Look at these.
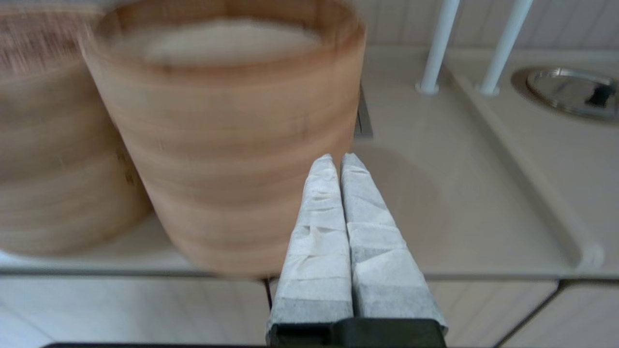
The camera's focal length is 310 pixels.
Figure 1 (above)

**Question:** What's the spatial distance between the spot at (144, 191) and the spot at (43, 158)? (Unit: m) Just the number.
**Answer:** 0.134

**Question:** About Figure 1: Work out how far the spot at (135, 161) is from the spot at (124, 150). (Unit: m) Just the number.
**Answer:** 0.068

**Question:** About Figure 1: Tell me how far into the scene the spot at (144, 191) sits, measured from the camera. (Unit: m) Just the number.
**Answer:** 0.448

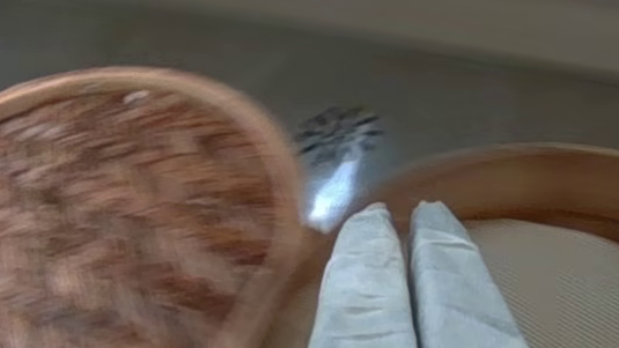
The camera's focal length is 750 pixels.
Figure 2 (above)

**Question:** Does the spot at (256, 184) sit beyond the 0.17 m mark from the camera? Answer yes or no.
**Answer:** Yes.

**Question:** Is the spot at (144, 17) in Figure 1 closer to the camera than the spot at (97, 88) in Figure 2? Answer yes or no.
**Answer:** Yes.

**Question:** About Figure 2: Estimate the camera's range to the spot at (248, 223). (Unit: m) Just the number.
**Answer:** 0.376

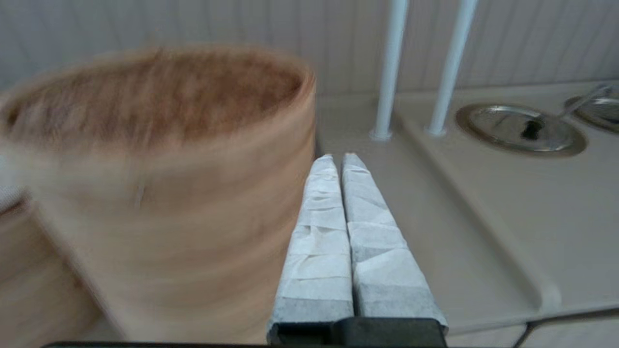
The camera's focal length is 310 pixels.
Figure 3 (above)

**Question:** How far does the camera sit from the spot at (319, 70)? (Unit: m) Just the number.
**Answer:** 0.836

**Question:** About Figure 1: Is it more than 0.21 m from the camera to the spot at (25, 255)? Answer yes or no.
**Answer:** Yes.

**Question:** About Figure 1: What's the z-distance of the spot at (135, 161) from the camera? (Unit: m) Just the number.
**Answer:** 0.335

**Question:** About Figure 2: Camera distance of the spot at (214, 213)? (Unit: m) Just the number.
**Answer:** 0.385

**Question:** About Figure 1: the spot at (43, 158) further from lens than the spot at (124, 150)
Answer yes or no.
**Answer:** No.

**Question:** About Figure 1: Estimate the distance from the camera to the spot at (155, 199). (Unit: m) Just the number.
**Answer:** 0.368

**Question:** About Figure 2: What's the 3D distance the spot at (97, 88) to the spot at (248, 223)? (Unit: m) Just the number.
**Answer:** 0.153

